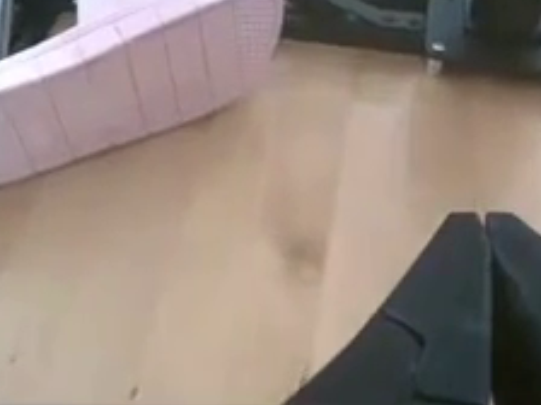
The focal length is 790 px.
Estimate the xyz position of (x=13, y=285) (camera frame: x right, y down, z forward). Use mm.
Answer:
(-147, 47, 500)

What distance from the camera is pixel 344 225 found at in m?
0.519

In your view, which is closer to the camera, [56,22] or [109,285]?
[109,285]

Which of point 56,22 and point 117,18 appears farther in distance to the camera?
point 56,22

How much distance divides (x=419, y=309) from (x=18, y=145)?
47.6 centimetres

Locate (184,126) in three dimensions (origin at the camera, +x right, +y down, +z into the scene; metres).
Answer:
(-0.058, -0.055, 0.574)

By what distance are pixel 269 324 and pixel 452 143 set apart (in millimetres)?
193

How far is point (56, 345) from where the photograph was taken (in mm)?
474

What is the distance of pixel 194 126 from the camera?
0.574m

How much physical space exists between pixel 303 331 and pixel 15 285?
0.559 feet

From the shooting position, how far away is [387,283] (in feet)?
1.613

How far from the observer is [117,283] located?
1.634 feet

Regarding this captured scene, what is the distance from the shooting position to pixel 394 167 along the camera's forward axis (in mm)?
549

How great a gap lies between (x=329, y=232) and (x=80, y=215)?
15.7 cm

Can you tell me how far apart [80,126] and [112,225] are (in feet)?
0.218

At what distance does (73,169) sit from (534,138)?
32.5cm

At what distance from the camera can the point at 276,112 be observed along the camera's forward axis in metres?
0.583

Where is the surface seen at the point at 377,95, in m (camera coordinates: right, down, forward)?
(0.083, -0.082, 0.593)

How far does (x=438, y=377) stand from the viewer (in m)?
0.063

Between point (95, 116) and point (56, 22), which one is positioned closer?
point (95, 116)

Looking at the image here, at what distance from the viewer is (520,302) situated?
78mm
